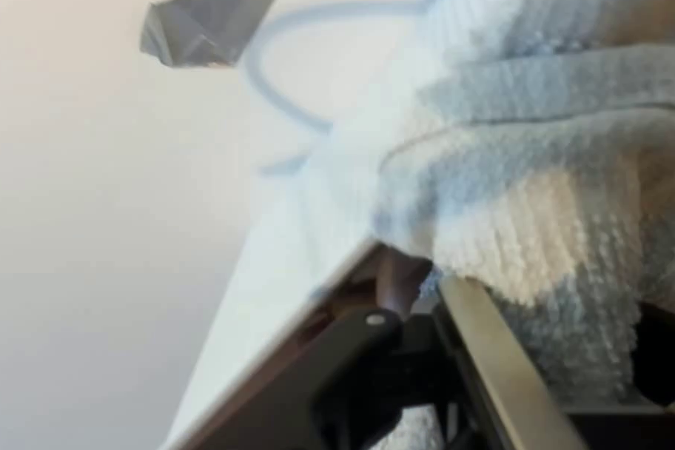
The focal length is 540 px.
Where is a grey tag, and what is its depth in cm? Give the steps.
Position in the image: (206, 25)
Opposite edges: (142, 28), (260, 24)
Span in the image = √((260 − 142)² + (28 − 24)²) = 118 px
Real span ≈ 6.2 cm
Distance = focal length × real span ÷ span in the image = 540 × 6.2 ÷ 118 = 28.4 cm
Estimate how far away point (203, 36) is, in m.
0.289
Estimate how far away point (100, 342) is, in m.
0.426
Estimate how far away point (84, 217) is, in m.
0.357
